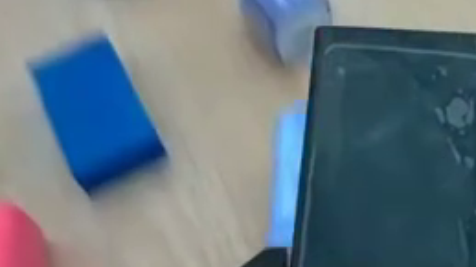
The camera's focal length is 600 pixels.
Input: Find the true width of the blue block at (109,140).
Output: ~33 millimeters
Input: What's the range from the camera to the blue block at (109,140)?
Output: ~222 millimeters
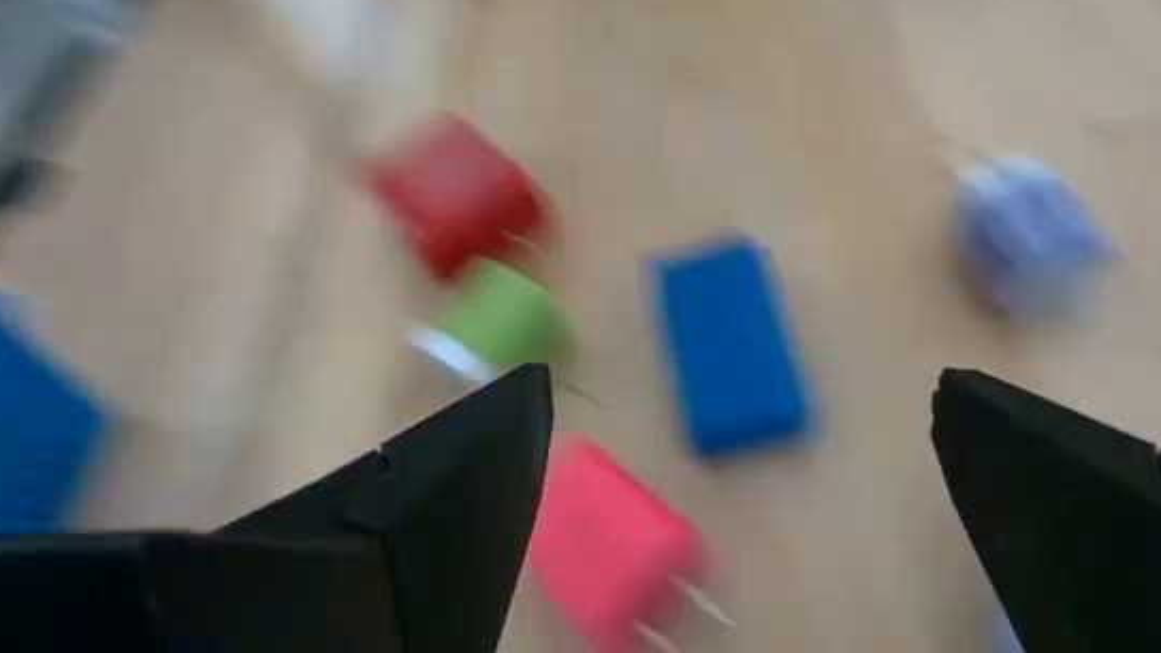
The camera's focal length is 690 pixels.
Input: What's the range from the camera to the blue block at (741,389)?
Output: ~184 millimeters
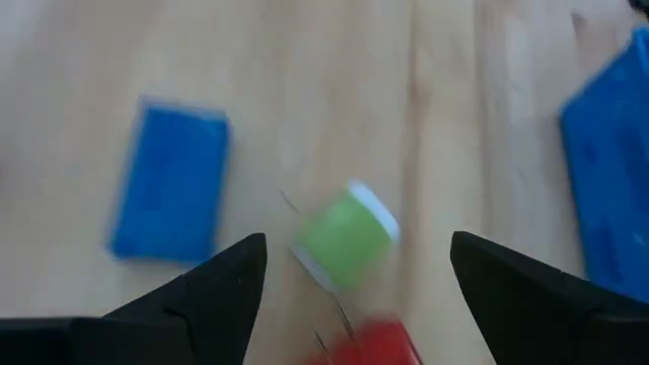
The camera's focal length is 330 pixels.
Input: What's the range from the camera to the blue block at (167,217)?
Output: ~121 millimeters
